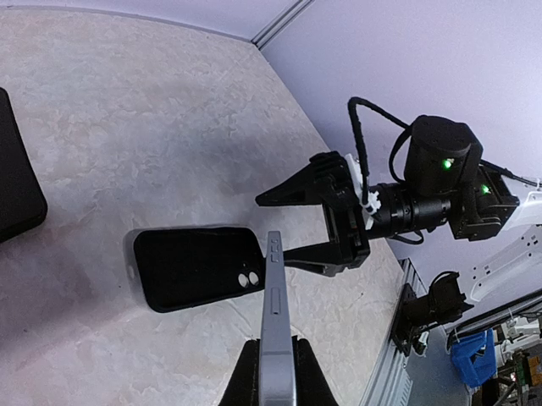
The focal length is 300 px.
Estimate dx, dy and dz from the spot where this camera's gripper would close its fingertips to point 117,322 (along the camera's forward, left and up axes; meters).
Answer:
(0.110, 0.125, -0.045)

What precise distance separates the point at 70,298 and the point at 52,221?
6.6 centimetres

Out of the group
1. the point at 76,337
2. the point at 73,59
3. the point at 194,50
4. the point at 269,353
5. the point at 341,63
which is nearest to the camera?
the point at 269,353

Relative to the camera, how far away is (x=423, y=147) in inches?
9.24

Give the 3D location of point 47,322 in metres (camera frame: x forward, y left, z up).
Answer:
(0.163, 0.163, -0.087)

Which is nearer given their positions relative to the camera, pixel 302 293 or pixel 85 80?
pixel 85 80

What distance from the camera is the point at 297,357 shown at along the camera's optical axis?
0.078m

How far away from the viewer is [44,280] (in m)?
0.176

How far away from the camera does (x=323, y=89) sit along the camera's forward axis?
745 mm

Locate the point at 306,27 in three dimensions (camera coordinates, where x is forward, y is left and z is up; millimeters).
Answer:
(717, -93, 480)

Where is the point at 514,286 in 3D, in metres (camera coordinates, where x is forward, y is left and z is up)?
(0.607, -0.663, -0.227)

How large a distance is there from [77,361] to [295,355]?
0.187 m

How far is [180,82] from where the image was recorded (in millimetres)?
413

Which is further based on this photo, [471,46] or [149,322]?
[471,46]

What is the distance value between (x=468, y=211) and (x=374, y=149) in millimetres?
495

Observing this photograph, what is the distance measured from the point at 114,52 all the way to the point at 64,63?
86 millimetres

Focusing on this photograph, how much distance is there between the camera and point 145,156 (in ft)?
1.004

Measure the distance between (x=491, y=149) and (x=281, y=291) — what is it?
71.3 cm

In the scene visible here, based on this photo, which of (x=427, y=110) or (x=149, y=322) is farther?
(x=427, y=110)

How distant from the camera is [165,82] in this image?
0.389 metres

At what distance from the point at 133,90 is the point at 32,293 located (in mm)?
274

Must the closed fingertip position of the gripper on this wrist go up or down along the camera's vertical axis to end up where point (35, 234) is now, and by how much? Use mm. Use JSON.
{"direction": "up", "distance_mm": 26}

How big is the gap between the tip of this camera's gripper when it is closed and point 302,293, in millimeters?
298

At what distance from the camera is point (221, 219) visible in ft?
1.130

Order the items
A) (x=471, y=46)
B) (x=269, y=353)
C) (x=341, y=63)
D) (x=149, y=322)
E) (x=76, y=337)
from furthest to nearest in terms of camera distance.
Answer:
(x=341, y=63) → (x=471, y=46) → (x=149, y=322) → (x=76, y=337) → (x=269, y=353)

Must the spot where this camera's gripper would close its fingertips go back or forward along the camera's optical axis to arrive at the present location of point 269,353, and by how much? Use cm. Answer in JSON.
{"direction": "back", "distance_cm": 1.9}

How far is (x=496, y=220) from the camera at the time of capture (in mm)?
260
